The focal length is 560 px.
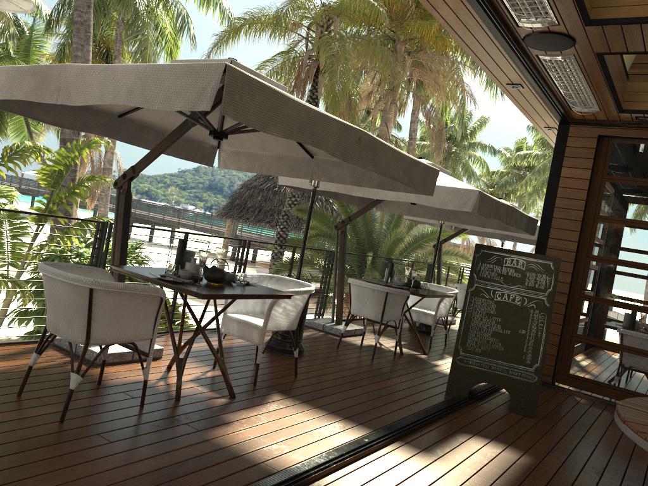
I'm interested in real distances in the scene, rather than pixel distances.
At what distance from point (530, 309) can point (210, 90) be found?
3785 mm

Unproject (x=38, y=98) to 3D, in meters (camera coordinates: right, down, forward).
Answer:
(-1.58, -0.74, 3.11)

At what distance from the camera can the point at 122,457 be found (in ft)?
8.90

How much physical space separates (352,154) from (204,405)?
6.13ft

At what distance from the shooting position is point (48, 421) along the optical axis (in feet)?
9.71

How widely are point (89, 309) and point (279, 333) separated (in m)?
2.64

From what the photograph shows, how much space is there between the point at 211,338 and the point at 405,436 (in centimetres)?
245

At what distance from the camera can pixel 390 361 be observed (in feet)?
19.6

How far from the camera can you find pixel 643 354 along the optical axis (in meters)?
5.90

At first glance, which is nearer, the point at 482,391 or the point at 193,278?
the point at 193,278

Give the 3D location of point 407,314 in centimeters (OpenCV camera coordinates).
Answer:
(108, 108, 732)

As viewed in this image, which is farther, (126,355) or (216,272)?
(126,355)

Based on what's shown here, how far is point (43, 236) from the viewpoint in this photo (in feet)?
114

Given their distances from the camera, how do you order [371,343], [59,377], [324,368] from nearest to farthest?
[59,377], [324,368], [371,343]

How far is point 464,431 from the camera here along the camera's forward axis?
160 inches

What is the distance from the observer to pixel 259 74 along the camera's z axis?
3812 mm

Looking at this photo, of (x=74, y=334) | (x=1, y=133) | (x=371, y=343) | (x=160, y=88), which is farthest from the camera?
(x=1, y=133)

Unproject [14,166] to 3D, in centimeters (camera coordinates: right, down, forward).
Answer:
(-541, -115, 982)

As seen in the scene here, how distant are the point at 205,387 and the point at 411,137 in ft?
61.5

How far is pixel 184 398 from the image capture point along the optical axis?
3675 millimetres

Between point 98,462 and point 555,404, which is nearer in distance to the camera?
point 98,462

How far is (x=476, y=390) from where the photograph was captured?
525cm

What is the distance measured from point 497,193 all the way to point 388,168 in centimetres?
5386
